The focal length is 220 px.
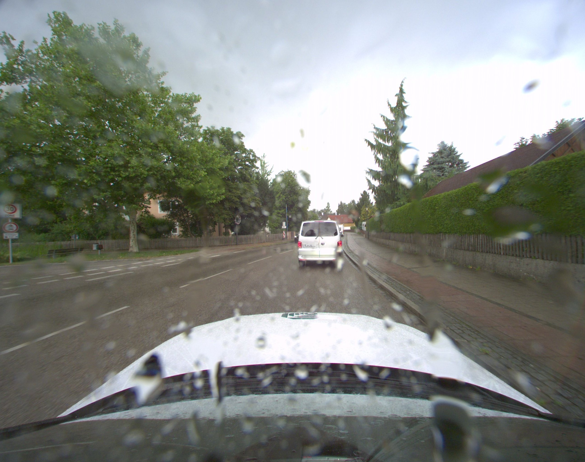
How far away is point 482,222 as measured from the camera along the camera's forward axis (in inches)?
254

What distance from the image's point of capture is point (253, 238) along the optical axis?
24591 millimetres

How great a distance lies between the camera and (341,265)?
335 inches

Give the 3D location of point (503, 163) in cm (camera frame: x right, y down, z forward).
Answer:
(931, -295, 985)

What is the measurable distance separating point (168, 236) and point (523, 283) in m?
25.0

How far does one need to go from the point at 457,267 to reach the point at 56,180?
1889 centimetres

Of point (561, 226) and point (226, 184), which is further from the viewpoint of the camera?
point (226, 184)

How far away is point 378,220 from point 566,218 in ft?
48.0

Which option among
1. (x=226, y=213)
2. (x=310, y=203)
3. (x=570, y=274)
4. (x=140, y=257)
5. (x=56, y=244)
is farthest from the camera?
(x=310, y=203)

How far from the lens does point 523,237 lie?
5312 millimetres

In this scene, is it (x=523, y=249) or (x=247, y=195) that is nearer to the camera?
(x=523, y=249)

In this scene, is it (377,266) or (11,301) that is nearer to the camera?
(11,301)

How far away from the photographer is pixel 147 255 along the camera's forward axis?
14189mm

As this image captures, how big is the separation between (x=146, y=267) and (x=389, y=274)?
10135 mm

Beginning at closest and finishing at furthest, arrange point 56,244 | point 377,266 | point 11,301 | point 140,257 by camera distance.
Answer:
point 11,301 < point 377,266 < point 140,257 < point 56,244

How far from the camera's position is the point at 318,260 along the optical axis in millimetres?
8576

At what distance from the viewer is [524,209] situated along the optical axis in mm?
5112

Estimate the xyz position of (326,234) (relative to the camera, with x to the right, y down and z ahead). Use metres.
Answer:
(1.20, 0.20, 8.64)

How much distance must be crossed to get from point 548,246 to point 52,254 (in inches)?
913

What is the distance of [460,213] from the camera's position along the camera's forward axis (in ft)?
24.5

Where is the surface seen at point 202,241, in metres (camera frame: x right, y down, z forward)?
(-9.07, 1.12, 20.99)

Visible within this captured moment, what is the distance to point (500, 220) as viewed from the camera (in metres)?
5.83

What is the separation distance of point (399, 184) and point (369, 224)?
9534 mm
